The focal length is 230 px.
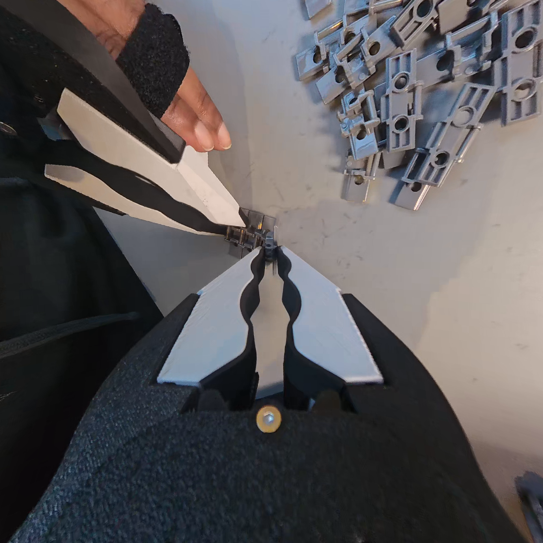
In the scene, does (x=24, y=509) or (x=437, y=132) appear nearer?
(x=437, y=132)

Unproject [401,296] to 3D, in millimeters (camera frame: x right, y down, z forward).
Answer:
(79, 15, 138)

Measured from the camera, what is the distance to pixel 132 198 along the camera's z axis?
0.131m

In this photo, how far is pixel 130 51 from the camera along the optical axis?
0.085 meters

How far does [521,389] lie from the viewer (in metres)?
0.127

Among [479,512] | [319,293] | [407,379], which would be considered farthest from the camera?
[319,293]

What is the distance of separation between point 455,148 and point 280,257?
0.305ft

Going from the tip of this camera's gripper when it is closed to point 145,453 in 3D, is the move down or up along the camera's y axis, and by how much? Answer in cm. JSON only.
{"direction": "down", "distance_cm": 5.1}

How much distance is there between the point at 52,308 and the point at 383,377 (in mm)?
259

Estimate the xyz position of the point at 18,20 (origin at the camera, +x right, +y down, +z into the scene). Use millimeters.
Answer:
(-67, -67, 61)

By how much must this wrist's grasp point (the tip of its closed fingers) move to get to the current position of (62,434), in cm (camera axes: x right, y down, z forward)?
(-16.8, 14.6, 3.1)

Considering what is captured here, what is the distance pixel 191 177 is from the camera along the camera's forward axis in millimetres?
112

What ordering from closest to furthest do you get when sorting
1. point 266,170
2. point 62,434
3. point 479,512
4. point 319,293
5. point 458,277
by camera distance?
1. point 479,512
2. point 319,293
3. point 458,277
4. point 266,170
5. point 62,434

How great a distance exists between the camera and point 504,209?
0.105 metres

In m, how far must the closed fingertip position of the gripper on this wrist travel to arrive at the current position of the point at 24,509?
0.250

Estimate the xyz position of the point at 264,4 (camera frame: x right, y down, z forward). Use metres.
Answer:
(-0.004, -0.139, 0.119)

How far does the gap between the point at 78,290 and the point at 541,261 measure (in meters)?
0.325

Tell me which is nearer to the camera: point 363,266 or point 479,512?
point 479,512

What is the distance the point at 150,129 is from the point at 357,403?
0.118 m

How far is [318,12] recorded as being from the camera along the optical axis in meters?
0.108

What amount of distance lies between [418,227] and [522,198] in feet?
0.132

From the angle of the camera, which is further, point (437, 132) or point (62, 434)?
point (62, 434)

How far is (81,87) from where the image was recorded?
76mm

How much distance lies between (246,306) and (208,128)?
0.098 meters

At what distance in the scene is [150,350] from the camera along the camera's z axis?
0.071m

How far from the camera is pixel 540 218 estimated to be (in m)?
0.101

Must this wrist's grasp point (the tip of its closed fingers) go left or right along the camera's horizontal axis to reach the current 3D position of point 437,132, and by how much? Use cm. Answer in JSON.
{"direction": "right", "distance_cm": 7.2}
